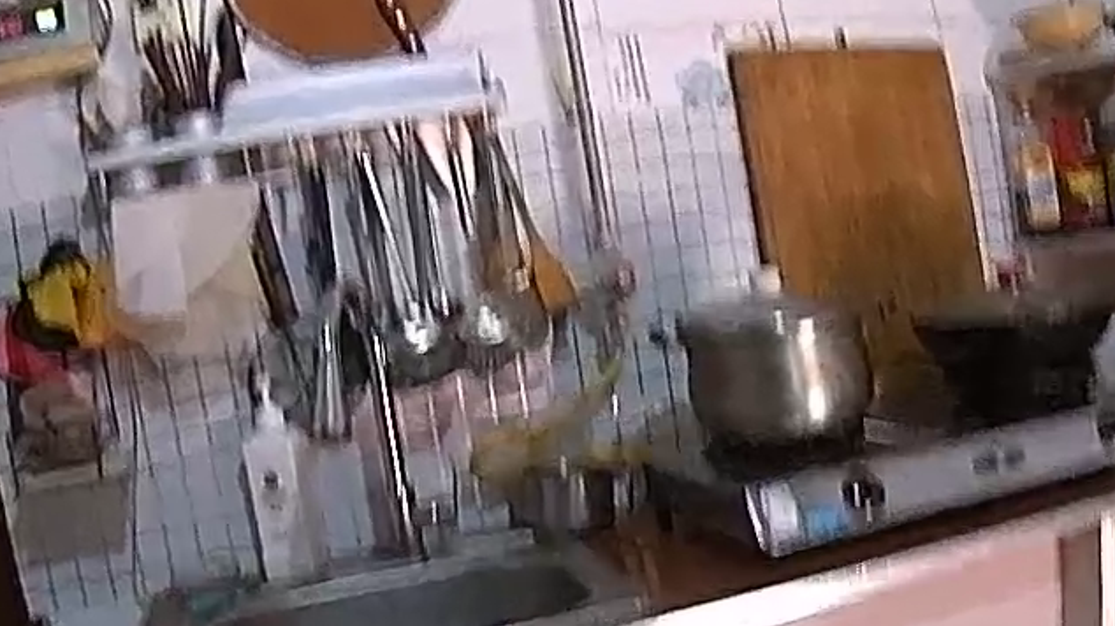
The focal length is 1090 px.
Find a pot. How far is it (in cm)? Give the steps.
Position in the image: (779, 373)
Edges: (687, 380), (864, 347)
Size in pixels = sqrt((864 - 687)^2 + (380 - 347)^2) = 180 px
Actual size: about 23.1 cm
Depth = focal length * actual size / size in pixels = 1090 * 23.1 / 180 = 139.9 cm
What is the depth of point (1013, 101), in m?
1.774
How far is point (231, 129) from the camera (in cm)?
142.0
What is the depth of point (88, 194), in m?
1.449
